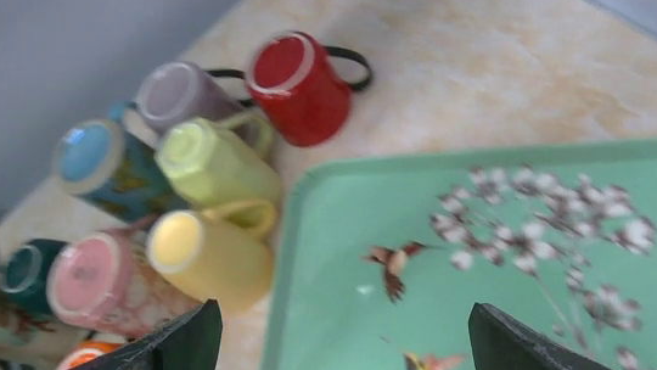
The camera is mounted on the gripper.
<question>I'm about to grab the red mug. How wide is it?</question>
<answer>10.9 cm</answer>
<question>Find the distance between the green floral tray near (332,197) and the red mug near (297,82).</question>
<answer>11.5 cm</answer>
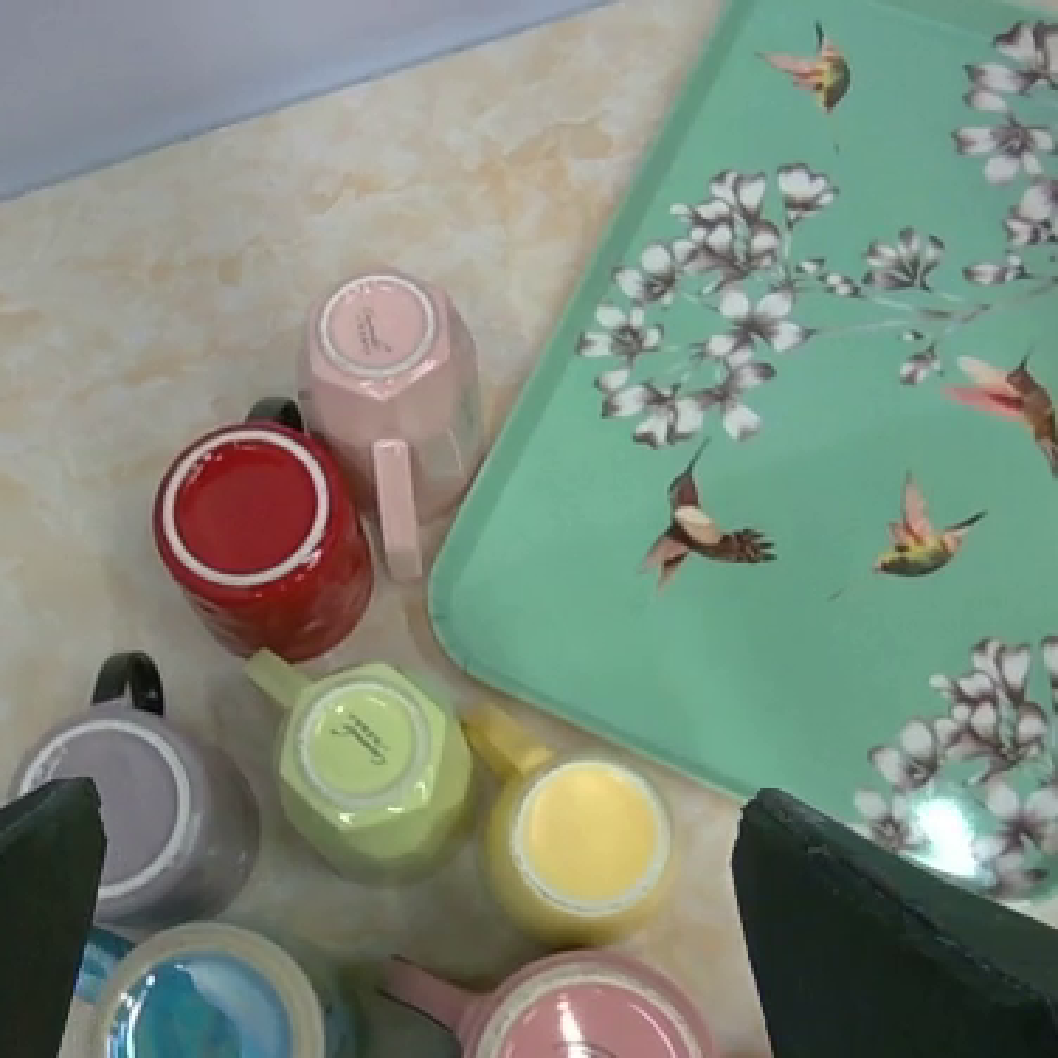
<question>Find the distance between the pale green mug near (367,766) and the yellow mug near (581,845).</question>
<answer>8.1 cm</answer>
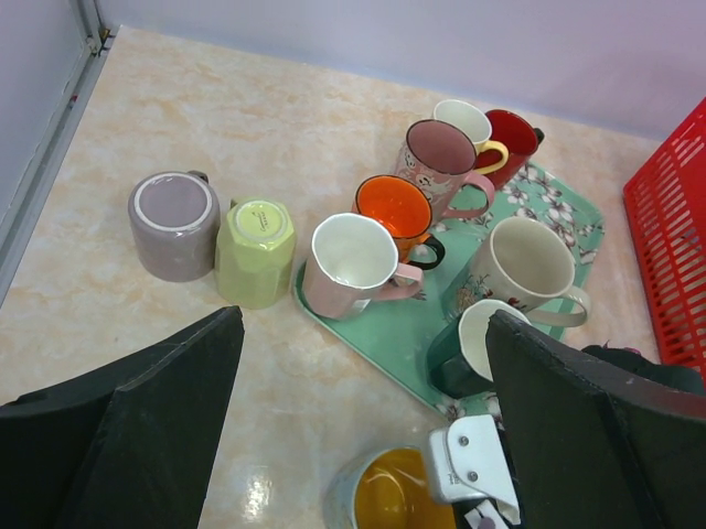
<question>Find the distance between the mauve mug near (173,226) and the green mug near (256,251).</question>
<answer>8.5 cm</answer>
